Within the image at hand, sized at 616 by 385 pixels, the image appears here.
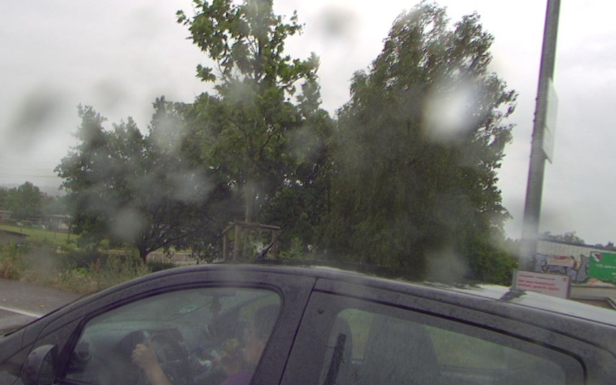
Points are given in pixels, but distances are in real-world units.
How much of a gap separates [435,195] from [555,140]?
31317 mm

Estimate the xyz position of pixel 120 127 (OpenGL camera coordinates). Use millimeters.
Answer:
(-13761, 4669, -44077)

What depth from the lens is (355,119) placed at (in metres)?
34.1

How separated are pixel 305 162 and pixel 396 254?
21877mm

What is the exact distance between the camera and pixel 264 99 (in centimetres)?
1059

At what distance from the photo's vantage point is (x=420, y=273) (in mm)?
36642

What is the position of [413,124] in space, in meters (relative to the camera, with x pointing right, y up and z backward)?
(6.04, 3.79, -38.55)

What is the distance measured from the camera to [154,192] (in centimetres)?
4849

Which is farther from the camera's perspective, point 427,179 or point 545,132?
point 427,179

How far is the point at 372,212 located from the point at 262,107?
2495 centimetres

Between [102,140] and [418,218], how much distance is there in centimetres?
2143

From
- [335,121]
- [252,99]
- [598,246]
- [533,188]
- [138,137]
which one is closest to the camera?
[533,188]

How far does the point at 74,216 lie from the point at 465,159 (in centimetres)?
2600

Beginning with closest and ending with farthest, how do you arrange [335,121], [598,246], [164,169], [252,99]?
[252,99], [335,121], [164,169], [598,246]

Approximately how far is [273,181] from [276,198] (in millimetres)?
6081

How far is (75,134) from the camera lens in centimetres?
4203

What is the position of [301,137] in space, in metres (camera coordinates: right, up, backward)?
(-0.13, 0.81, -9.77)

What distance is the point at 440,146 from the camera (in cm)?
3211

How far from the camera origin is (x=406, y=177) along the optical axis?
1386 inches

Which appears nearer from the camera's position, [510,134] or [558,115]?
[558,115]

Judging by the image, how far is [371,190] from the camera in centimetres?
3230

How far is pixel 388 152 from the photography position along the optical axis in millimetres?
34870
